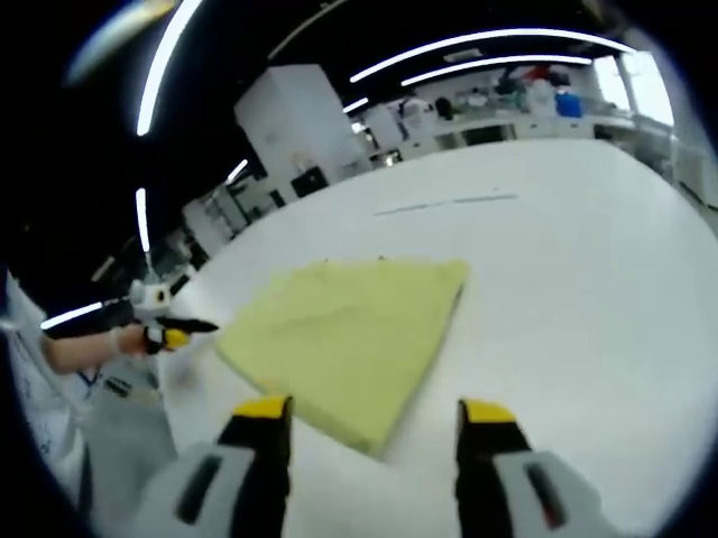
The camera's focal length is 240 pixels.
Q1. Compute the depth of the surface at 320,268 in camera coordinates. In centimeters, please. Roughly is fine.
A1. 35 cm

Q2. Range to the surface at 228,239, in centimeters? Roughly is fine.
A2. 520 cm

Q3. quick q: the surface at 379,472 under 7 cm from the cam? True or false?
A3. false

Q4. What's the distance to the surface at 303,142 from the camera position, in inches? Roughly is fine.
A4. 93 in

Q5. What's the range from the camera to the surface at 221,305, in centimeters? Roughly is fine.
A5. 50 cm

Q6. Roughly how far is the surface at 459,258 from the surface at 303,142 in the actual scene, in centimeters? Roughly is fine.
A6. 286 cm

